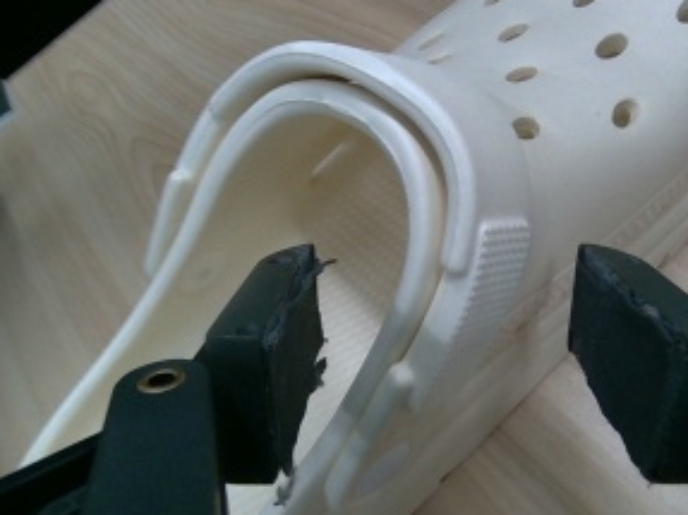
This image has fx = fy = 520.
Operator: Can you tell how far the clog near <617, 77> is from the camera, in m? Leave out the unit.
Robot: 0.123
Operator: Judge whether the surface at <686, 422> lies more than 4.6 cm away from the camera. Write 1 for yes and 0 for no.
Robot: 1
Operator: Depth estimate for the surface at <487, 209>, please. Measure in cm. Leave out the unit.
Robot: 9.8
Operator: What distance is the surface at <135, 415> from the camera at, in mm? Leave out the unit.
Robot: 64
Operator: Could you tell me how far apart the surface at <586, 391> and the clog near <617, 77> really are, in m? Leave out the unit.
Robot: 0.088
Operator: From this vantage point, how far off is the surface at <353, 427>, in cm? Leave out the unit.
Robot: 9.2
